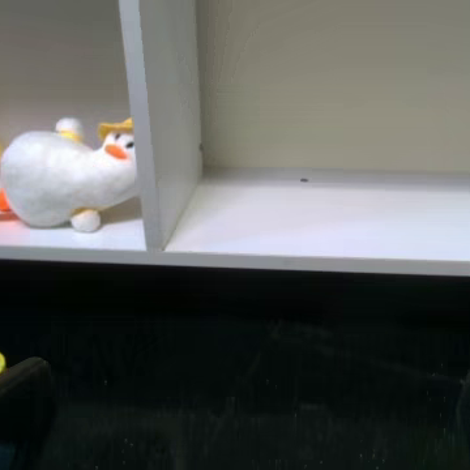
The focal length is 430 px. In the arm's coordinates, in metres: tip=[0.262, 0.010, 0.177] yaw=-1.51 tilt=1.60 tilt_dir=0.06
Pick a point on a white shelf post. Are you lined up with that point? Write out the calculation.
White shelf post: at (156, 118)
Where the gripper would land if lowered straight down: below the image
Gap right in the image ≈ -0.076 m
Gap up in the image ≈ 0.234 m
Image right, in the arm's axes = (cos(yaw), sin(yaw)) = (cos(-1.51), sin(-1.51)) = (0.061, -0.998)
Image up, in the arm's axes = (-sin(yaw), cos(yaw)) = (0.998, 0.061)
Move = gap right * image right + gap up * image up = -0.076 * (0.061, -0.998) + 0.234 * (0.998, 0.061) = (0.229, 0.090) m
Goal = tip + move = (0.262, 0.010) + (0.229, 0.090) = (0.491, 0.100) m
Length of the move = sqrt(0.229^2 + 0.090^2) = 0.246 m
Lined up (within 0.02 m)? 0.246 >= 0.02, so no
